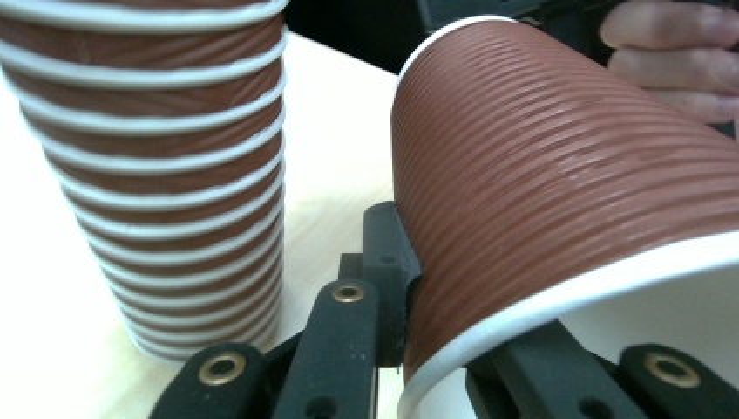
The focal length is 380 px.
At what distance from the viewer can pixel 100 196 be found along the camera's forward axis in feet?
0.40

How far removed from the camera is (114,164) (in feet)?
0.37

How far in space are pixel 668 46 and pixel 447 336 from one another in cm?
17.6

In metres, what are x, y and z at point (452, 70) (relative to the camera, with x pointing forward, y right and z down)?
(0.109, 0.025, -0.040)

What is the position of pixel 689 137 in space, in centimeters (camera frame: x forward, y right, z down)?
(6.8, 5.9, -1.3)

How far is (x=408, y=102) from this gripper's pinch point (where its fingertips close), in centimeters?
4.7

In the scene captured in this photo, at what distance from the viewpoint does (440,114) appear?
0.10 meters

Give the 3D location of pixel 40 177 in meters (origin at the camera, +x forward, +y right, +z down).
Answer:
(0.289, -0.253, -0.024)

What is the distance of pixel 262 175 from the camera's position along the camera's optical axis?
146 mm

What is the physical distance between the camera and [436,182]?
8.8cm

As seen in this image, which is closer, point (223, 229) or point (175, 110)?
point (175, 110)

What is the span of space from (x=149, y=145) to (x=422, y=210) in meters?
0.08

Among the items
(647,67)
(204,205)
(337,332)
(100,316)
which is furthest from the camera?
(100,316)

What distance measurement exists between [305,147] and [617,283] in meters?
0.34

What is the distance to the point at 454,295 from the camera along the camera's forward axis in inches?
2.82

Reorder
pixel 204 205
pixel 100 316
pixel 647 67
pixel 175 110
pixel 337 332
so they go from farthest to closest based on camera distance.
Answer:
1. pixel 100 316
2. pixel 647 67
3. pixel 204 205
4. pixel 175 110
5. pixel 337 332

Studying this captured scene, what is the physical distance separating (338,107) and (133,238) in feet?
1.15

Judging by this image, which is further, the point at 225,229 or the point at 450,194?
the point at 225,229

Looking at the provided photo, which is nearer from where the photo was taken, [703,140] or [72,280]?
[703,140]

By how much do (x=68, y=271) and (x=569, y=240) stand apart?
27.9cm

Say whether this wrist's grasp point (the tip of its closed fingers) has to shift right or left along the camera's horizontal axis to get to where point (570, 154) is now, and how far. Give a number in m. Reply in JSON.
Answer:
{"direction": "right", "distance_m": 0.027}

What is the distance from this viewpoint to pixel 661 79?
167 mm

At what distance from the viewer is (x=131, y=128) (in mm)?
105

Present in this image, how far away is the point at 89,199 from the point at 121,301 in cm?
6.5

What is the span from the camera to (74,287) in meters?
0.22

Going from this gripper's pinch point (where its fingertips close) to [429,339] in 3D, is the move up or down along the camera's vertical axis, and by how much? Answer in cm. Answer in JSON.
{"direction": "down", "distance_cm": 1.9}

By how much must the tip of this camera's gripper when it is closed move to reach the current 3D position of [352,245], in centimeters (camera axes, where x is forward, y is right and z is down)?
(17.2, -2.2, 2.1)
